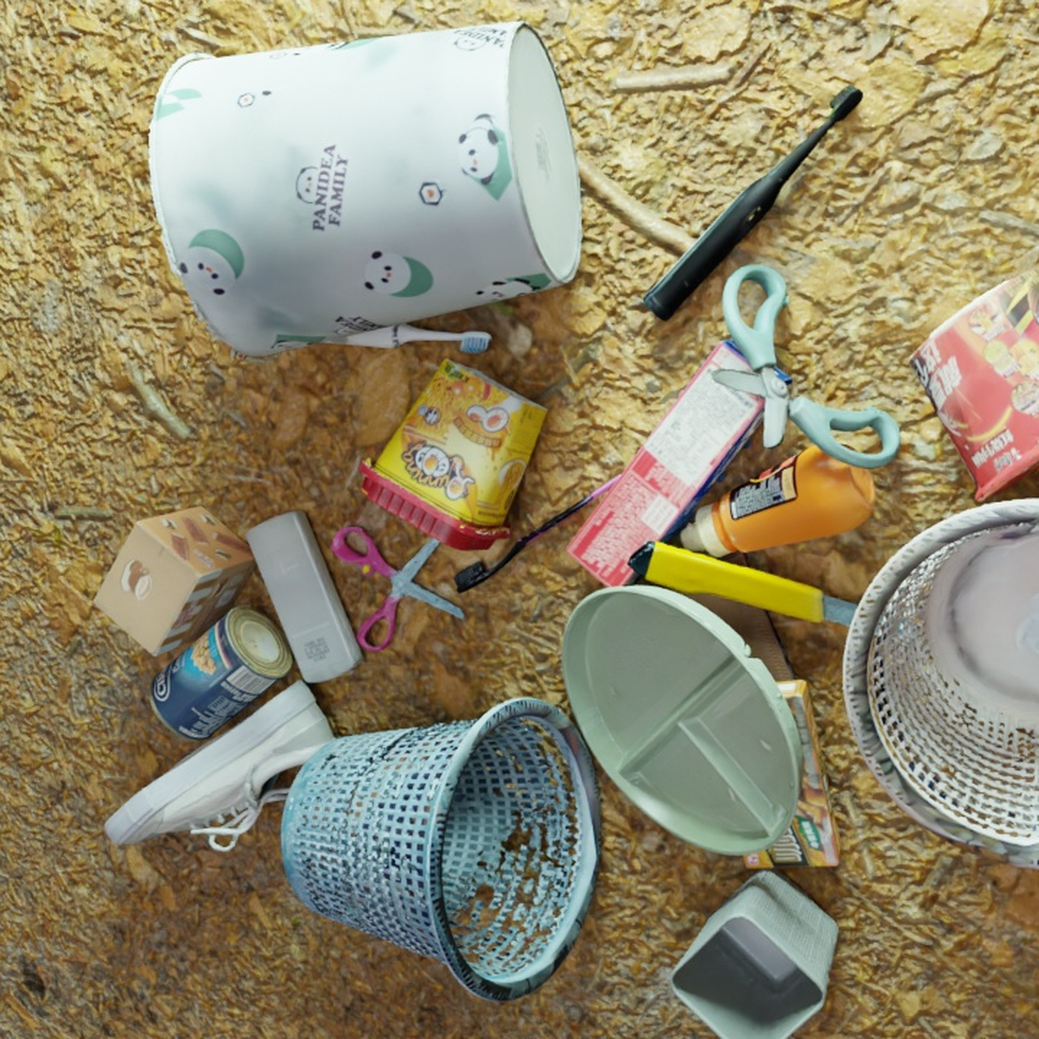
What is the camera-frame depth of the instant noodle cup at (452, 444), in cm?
104.2
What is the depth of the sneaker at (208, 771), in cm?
119.3
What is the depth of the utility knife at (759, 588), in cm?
99.0
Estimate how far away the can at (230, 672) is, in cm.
117.4
